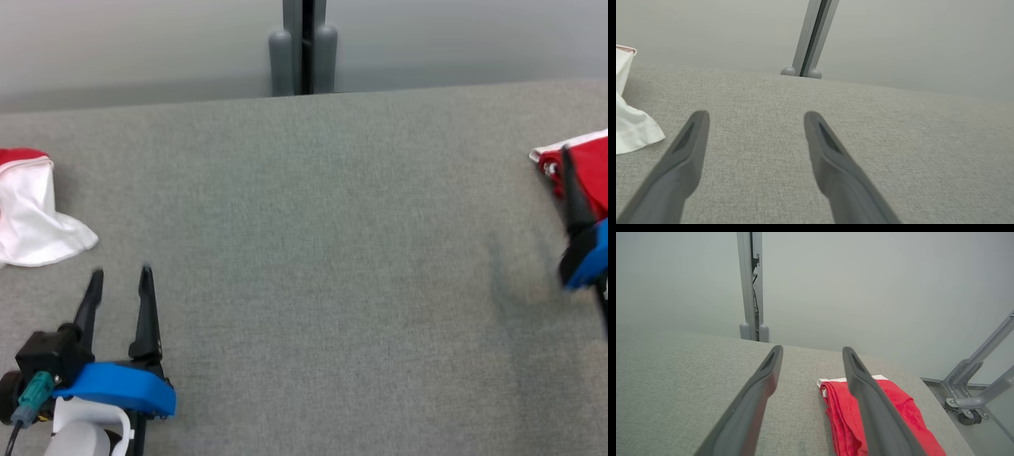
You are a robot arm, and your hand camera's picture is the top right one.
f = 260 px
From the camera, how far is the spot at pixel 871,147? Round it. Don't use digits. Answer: twenty-seven centimetres
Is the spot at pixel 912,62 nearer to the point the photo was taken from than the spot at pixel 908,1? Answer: no
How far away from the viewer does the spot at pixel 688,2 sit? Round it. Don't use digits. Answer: fifty-one centimetres
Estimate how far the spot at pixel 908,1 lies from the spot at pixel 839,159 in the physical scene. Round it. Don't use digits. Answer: sixty-eight centimetres
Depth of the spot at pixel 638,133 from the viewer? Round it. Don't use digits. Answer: eighteen centimetres
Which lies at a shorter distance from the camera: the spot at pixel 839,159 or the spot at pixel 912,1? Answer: the spot at pixel 839,159
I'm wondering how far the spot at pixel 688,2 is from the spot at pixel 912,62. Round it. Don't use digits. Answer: sixty-one centimetres
